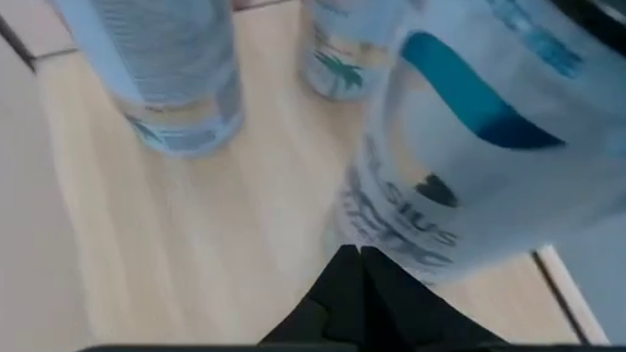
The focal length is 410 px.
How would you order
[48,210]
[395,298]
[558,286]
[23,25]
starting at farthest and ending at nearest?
1. [23,25]
2. [48,210]
3. [558,286]
4. [395,298]

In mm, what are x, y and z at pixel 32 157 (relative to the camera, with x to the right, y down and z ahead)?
(-164, -11, 240)

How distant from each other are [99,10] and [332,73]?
103 mm

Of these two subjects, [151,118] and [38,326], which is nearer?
[151,118]

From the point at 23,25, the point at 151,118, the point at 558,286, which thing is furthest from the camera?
the point at 23,25

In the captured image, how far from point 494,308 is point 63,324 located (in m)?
0.210

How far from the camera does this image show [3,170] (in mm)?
235

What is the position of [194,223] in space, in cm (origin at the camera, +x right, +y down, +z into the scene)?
(-5.4, 2.1, 18.5)

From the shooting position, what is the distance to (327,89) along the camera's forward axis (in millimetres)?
206

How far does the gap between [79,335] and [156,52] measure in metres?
0.154

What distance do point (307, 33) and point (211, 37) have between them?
0.196ft

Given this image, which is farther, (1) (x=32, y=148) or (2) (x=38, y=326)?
(1) (x=32, y=148)

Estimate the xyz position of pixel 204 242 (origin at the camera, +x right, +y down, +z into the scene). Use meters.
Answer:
(-0.048, 0.029, 0.181)

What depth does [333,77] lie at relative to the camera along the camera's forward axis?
195 mm

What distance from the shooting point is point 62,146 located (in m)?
0.196

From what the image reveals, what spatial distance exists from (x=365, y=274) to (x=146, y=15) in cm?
9.5

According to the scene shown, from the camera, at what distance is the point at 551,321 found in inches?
6.95

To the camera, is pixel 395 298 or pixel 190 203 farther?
pixel 190 203

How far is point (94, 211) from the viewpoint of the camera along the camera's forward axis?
183 millimetres

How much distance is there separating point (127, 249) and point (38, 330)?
76mm

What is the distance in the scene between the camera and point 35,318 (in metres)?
0.204

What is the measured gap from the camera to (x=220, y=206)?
0.189 m

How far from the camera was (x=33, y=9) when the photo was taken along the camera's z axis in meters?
0.283
